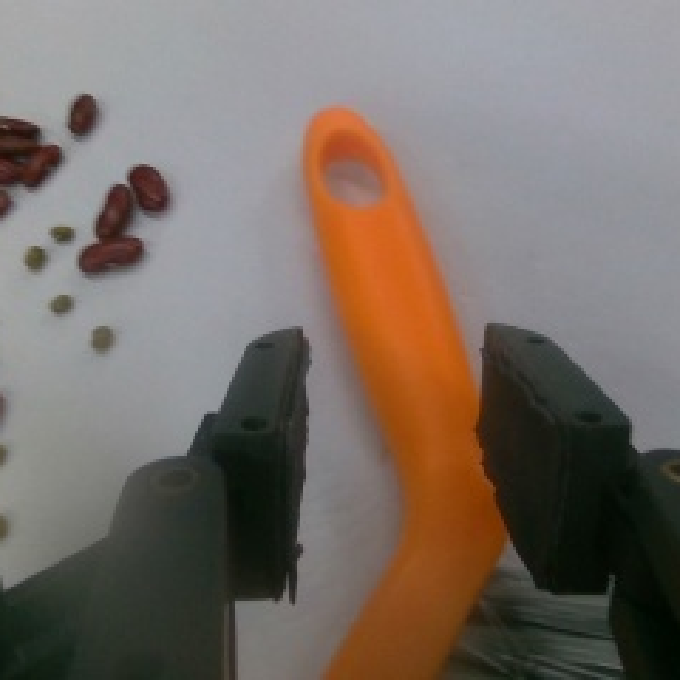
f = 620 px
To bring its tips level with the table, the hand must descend 2.6 centimetres.
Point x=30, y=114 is 0.0 centimetres above the table.
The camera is 13.1 centimetres above the table.
